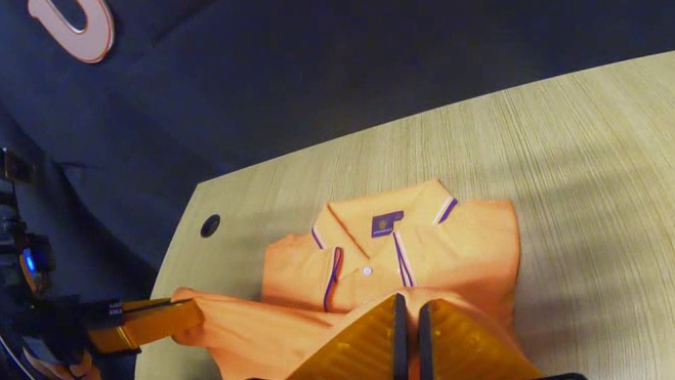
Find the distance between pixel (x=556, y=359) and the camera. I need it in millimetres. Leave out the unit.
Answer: 177
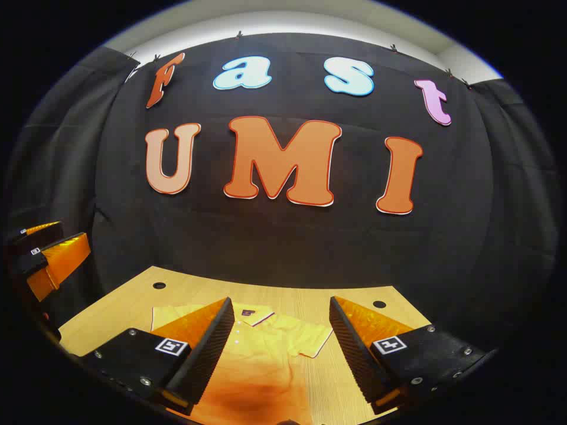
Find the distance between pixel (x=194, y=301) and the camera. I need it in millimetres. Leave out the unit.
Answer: 508
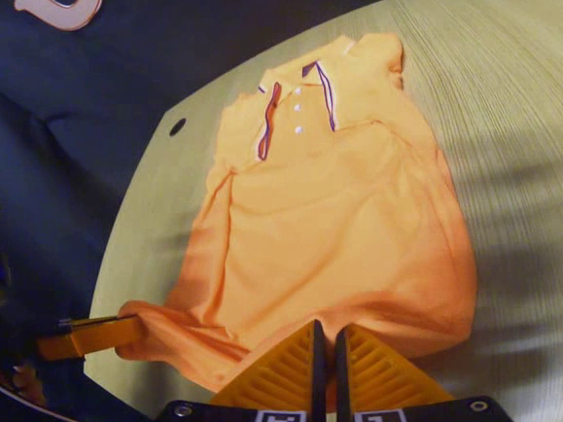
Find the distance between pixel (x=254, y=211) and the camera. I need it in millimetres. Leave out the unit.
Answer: 320
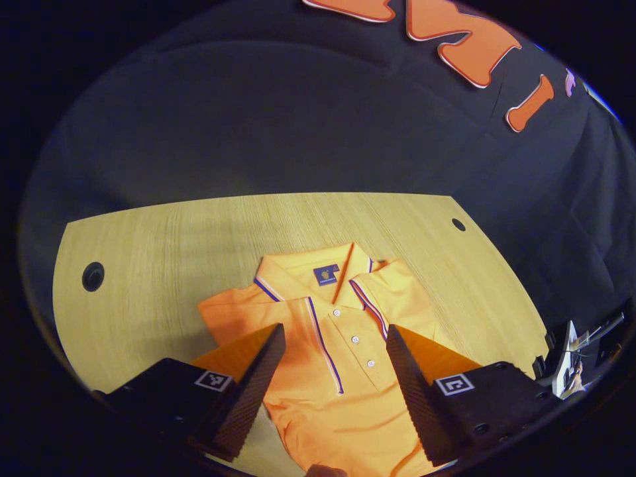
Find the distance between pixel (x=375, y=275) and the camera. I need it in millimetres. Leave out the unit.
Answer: 321
